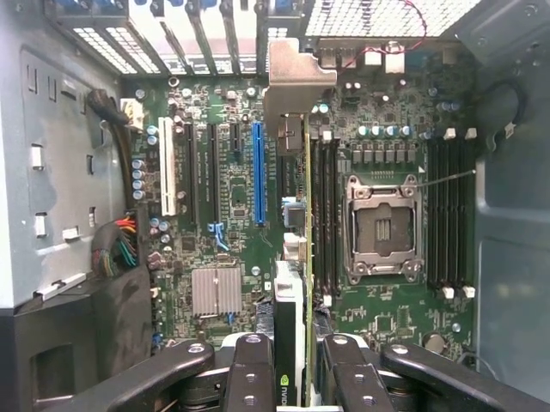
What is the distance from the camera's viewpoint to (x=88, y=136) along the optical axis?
0.248 meters

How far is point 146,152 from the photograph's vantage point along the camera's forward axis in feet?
1.001

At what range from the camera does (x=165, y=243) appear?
311 millimetres

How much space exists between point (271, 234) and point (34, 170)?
0.190 m

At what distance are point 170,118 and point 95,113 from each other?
0.199 feet

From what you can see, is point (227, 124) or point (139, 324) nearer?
point (139, 324)

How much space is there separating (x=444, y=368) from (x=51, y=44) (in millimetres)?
258

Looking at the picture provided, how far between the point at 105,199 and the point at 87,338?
0.380 feet

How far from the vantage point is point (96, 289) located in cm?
20.8

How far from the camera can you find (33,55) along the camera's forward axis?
7.36 inches

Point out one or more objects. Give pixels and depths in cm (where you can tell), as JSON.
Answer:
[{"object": "gpu", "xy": [297, 283]}, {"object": "motherboard", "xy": [232, 206], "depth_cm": 31.3}, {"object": "empty processor socket", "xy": [382, 227], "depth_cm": 31.9}]

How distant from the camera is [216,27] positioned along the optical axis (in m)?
0.217

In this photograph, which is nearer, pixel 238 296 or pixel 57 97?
pixel 57 97

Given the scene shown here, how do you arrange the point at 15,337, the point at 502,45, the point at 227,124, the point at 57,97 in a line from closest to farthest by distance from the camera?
the point at 15,337
the point at 57,97
the point at 502,45
the point at 227,124

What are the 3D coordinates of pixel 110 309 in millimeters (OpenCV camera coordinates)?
(-106, 65, 218)

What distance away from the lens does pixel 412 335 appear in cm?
32.8

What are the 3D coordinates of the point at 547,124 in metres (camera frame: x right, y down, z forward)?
(0.199, -0.063, 0.244)

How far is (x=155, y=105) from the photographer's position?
30.5cm
